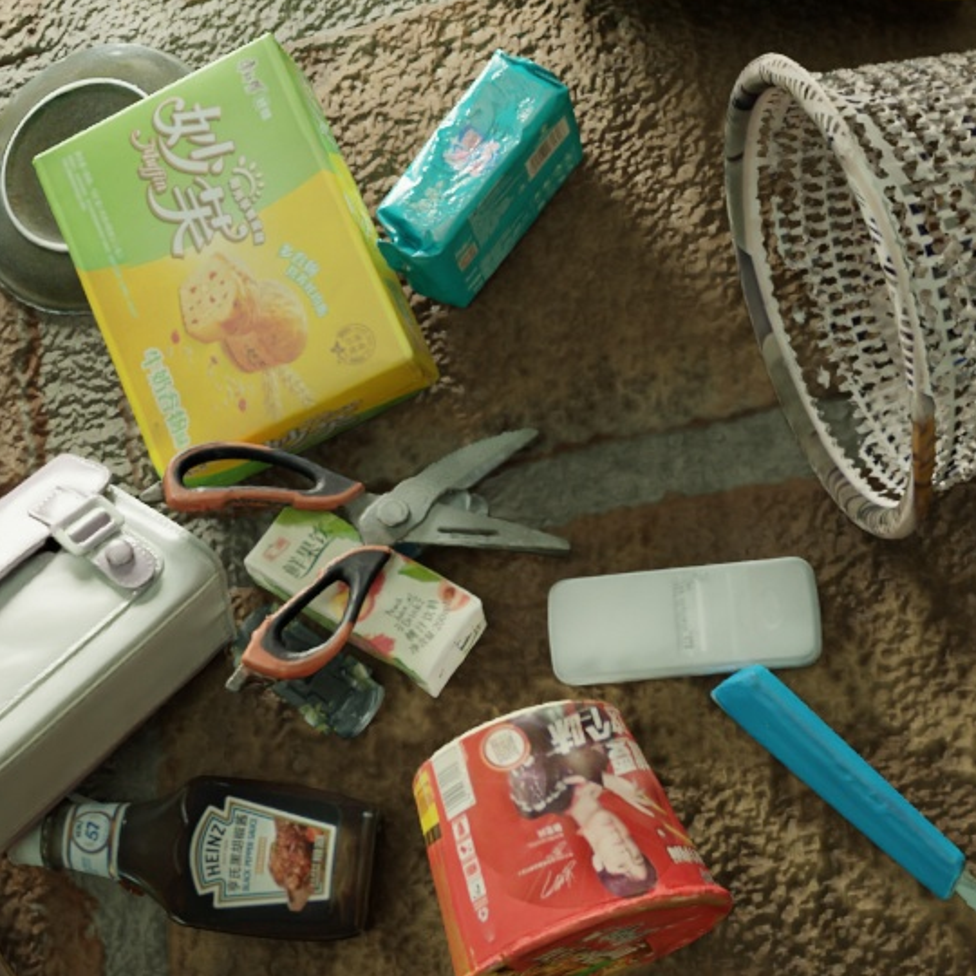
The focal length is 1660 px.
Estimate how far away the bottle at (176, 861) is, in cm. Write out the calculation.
Endpoints: (12, 846), (373, 889)
Physical size ≈ 19.0 cm
Size in pixels = √((373 - 12)² + (889 - 846)²) = 364 px
Distance from the camera = focal length · physical size / size in pixels = 1660 · 19.0 / 364 = 86.6 cm
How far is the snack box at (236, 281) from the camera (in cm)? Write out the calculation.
Endpoints: (153, 91), (311, 444)
Physical size ≈ 21.6 cm
Size in pixels = √((311 - 153)² + (444 - 91)²) = 387 px
Distance from the camera = focal length · physical size / size in pixels = 1660 · 21.6 / 387 = 92.7 cm
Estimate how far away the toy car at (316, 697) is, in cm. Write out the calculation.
Endpoints: (248, 617), (371, 722)
Physical size ≈ 8.7 cm
Size in pixels = √((371 - 248)² + (722 - 617)²) = 162 px
Distance from the camera = focal length · physical size / size in pixels = 1660 · 8.7 / 162 = 89.1 cm
